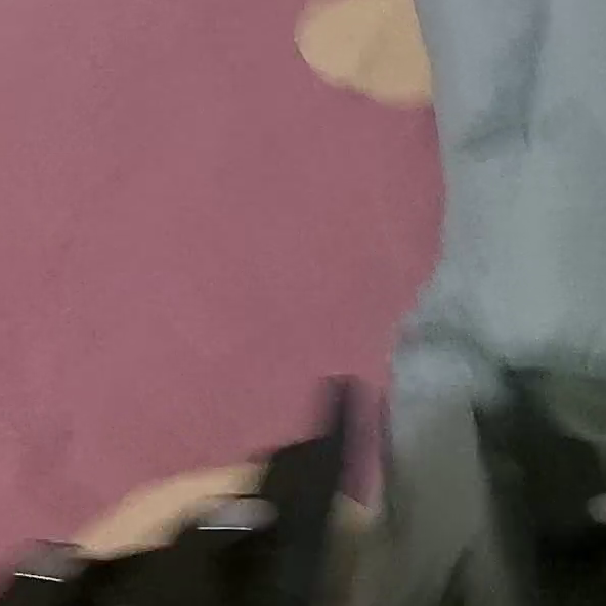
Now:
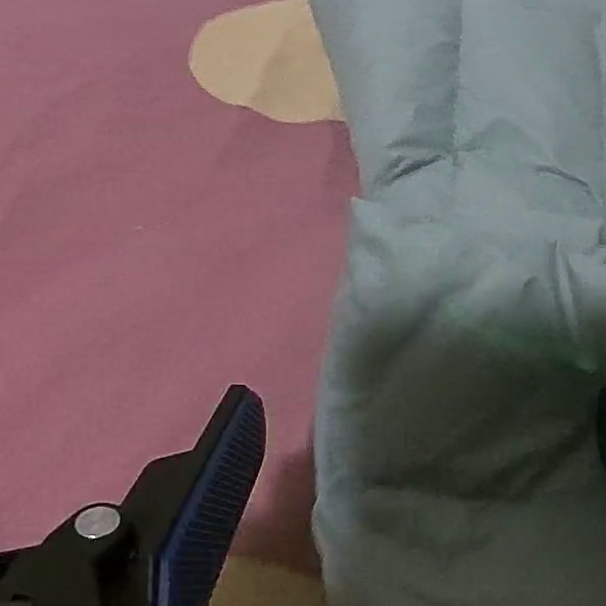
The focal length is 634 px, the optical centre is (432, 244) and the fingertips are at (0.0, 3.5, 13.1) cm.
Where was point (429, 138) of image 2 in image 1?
[507, 119]
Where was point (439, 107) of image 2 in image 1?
[518, 93]
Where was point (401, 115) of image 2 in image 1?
[484, 96]
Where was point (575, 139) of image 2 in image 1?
out of view
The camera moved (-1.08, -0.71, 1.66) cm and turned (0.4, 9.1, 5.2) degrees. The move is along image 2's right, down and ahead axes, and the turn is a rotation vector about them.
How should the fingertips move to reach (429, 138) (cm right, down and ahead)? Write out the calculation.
In image 1: (507, 119)
Lens distortion: small
Without the rotation = (507, 119) rotated by (-0.4, -9.1, -5.2) degrees = (395, 122)
Parallax in x = 395 - 429 = -34 px
Pixels from centre = 395 - 432 = -37 px
Depth = (focal length * move right - pixels from centre * move ahead) / parallax = (634 * (-1.08) - (-37) * 1.66) / (-34) = (-684.72 - (-61.42)) / (-34) = -623.3 / (-34) = 18.3 cm
Right of the camera = (x - centre x) * depth / focal length = (429 - 432) * 18.3 / 634 = -0.1 cm
Down from the camera = (y - centre y) * depth / focal length = (138 - 244) * 18.3 / 634 = -3.1 cm
From the fingertips = (right, down, depth) - fingertips = (-0.1, -3.1, 18.3) - (0.0, 3.5, 13.1) = (-0.1, -6.6, 5.2) cm
Would closing now pinch that exact spot? no
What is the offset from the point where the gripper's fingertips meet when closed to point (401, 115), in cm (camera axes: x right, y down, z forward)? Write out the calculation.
In image 1: (484, 96)
Lens distortion: small
Without the rotation = (484, 96) rotated by (-0.4, -9.1, -5.2) degrees = (370, 101)
Parallax in x = 370 - 401 = -31 px
Pixels from centre = 370 - 432 = -62 px
Depth = (focal length * move right - pixels from centre * move ahead) / parallax = (634 * (-1.08) - (-62) * 1.66) / (-31) = (-684.72 - (-102.92)) / (-31) = -581.8 / (-31) = 18.8 cm
Right of the camera = (x - centre x) * depth / focal length = (401 - 432) * 18.8 / 634 = -0.9 cm
Down from the camera = (y - centre y) * depth / focal length = (115 - 244) * 18.8 / 634 = -3.8 cm
From the fingertips = (right, down, depth) - fingertips = (-0.9, -3.8, 18.8) - (0.0, 3.5, 13.1) = (-0.9, -7.3, 5.7) cm
Would closing now pinch that exact spot? no
